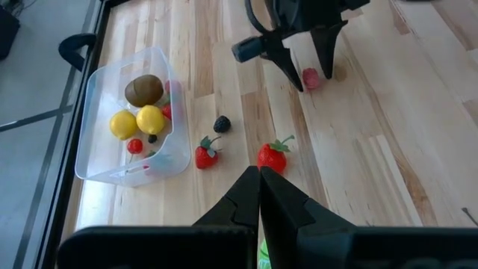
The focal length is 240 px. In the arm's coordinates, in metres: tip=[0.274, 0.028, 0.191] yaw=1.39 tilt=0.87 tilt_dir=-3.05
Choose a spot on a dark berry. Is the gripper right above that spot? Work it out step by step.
Dark berry: at (222, 122)
Spot straight below the gripper: (304, 230)
Offset right in the picture ≈ -0.096 m
Offset up in the picture ≈ 0.148 m
Picture right, in the arm's axes = (cos(yaw), sin(yaw)) = (cos(1.39), sin(1.39)) = (0.180, 0.984)
Picture up, in the arm's axes = (-sin(yaw), cos(yaw)) = (-0.984, 0.180)
Move = offset right × picture right + offset up × picture up = -0.096 × (0.180, 0.984) + 0.148 × (-0.984, 0.180) = (-0.163, -0.068) m
Goal = tip + move = (0.274, 0.028) + (-0.163, -0.068) = (0.111, -0.040) m
Length of the move = √((-0.163)² + (-0.068)²) = 0.177 m
Lined up (within 0.02 m)? 0.177 ≥ 0.02, so no
